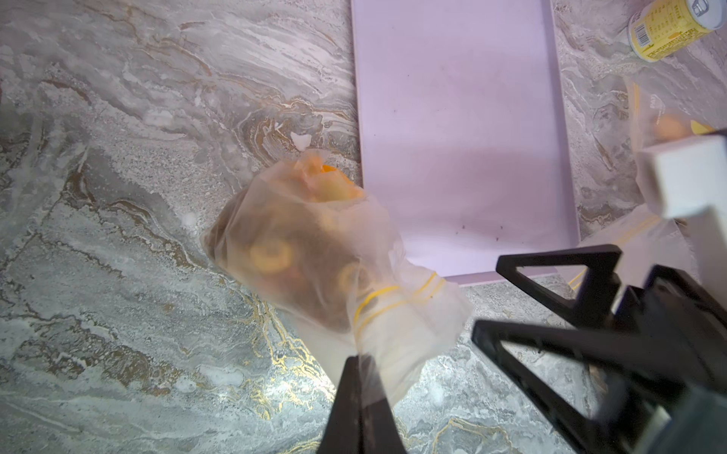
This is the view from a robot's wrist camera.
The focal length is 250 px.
Which is the more distant of the point at <507, 52> and the point at <186, 120>? Reply in plain English.
Answer:
Between the point at <186, 120> and the point at <507, 52>, the one that lies farther from the camera is the point at <507, 52>.
Depth to the point at <554, 306>, please. [cm] Reply in plain English.
Answer:
As far as I can tell, the point at <554, 306> is 20.8 cm from the camera.
Compute the depth of the point at <609, 298> in camera coordinates. [cm] Reply in plain English.
Answer:
Seen from the camera, the point at <609, 298> lies at a depth of 18.7 cm.
Determine the distance from the point at <609, 298> to the point at <149, 236>. [cm] Reply in plain English.
Answer:
The straight-line distance between the point at <609, 298> and the point at <149, 236> is 37.6 cm.
What's the distance from my viewpoint to the point at <190, 232>? [cm] Reply in plain English.
Answer:
The point at <190, 232> has a depth from the camera of 23.5 cm.
Tell me if the point at <149, 236> is nearer to the camera than 16 cm. Reply YES or NO.
Answer:
NO
Quick one: depth of the point at <188, 148>? [cm] Reply in plain English.
Answer:
In this image, the depth of the point at <188, 148> is roughly 24.0 cm.
Determine the distance from the point at <554, 306> to the point at <188, 148>. [cm] Reply in plain English.
Answer:
The point at <554, 306> and the point at <188, 148> are 34.7 cm apart.
